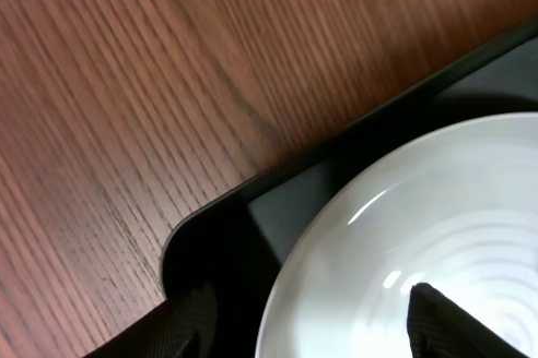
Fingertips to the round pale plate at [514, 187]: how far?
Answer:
9.8 centimeters
